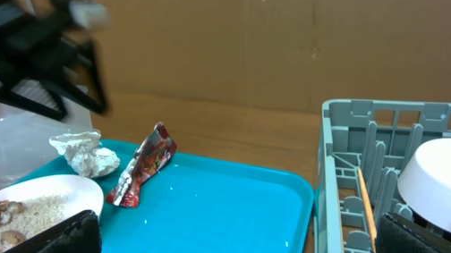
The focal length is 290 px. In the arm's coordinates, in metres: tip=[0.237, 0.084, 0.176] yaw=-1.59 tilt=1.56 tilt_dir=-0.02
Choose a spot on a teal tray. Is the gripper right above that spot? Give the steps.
Teal tray: pixel (215, 228)
Where the gripper would land: below the picture
Error right in the picture ≈ -0.036 m
Error up in the picture ≈ 0.182 m
Picture right, in the arm's axes = (cos(yaw), sin(yaw)) = (cos(-1.59), sin(-1.59)) = (-0.019, -1.000)
Picture up, in the arm's axes = (-sin(yaw), cos(yaw)) = (1.000, -0.019)
Move = error right × picture right + error up × picture up = -0.036 × (-0.019, -1.000) + 0.182 × (1.000, -0.019) = (0.183, 0.033) m
New position = tip + move = (0.237, 0.084) + (0.183, 0.033) = (0.420, 0.117) m
Distance to move = √(0.183² + 0.033²) = 0.186 m
Lined up (within 0.02 m)? 0.186 ≥ 0.02, so no
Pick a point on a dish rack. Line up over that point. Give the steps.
Dish rack: pixel (376, 130)
Where the gripper would land: below the picture
Error right in the picture ≈ 0.189 m
Error up in the picture ≈ 0.296 m
Picture right, in the arm's axes = (cos(yaw), sin(yaw)) = (cos(-1.59), sin(-1.59)) = (-0.019, -1.000)
Picture up, in the arm's axes = (-sin(yaw), cos(yaw)) = (1.000, -0.019)
Move = error right × picture right + error up × picture up = 0.189 × (-0.019, -1.000) + 0.296 × (1.000, -0.019) = (0.292, -0.195) m
New position = tip + move = (0.237, 0.084) + (0.292, -0.195) = (0.529, -0.111) m
Distance to move = √(0.292² + (-0.195)²) = 0.351 m
Lined up before moving (within 0.02 m)? 0.351 ≥ 0.02, so no
